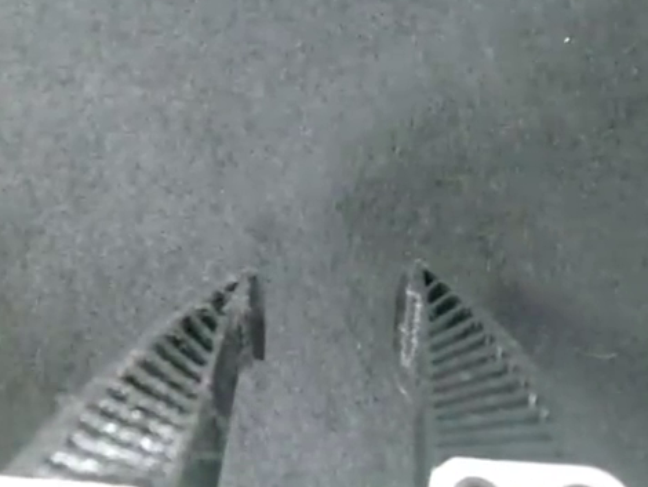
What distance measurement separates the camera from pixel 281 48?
0.148 meters

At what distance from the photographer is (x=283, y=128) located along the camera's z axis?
14.8 centimetres

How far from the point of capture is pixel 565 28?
0.461 ft

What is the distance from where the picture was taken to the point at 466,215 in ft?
0.471

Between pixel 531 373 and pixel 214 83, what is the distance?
0.321ft

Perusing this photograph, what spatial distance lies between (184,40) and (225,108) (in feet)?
0.065

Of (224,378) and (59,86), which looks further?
(59,86)

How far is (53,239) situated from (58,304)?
16 millimetres

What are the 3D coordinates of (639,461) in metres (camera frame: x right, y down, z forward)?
(0.070, 0.048, 0.144)

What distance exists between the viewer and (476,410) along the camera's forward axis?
0.092 metres

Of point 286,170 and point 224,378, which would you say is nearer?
point 224,378

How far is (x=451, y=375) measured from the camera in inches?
3.86

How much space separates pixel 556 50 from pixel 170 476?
118mm

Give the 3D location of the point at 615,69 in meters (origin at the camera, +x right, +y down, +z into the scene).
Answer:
(0.065, -0.039, 0.140)

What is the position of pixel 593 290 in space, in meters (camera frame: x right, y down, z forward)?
(0.061, 0.010, 0.144)

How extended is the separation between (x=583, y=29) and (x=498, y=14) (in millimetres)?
19

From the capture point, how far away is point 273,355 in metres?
0.150

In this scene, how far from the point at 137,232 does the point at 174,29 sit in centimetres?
5.1

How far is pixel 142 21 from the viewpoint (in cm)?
15.3

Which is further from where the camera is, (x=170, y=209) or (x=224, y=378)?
(x=170, y=209)

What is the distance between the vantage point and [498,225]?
0.143m
